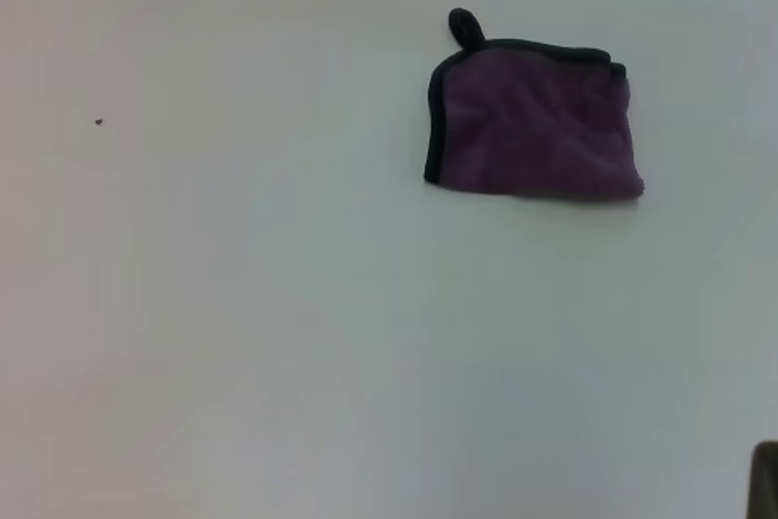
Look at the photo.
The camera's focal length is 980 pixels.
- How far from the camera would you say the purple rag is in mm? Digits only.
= 580
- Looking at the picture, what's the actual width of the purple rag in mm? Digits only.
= 121
